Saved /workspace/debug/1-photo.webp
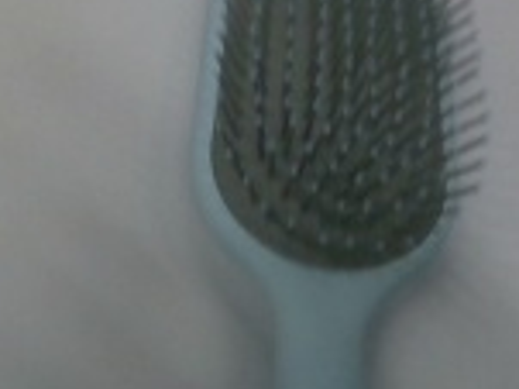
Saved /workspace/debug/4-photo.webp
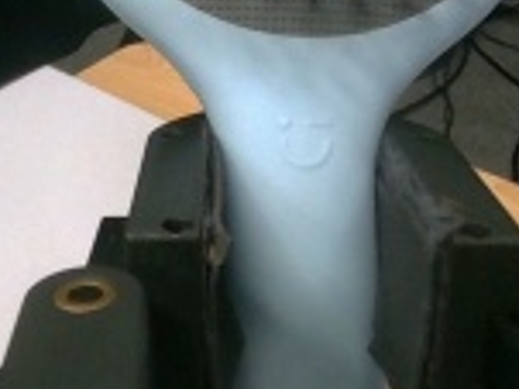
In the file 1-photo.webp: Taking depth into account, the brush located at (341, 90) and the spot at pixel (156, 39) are 6.4 cm apart.
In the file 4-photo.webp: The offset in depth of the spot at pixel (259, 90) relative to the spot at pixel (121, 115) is -42.4 cm.
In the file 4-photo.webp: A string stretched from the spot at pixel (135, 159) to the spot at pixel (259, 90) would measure 39.4 cm.
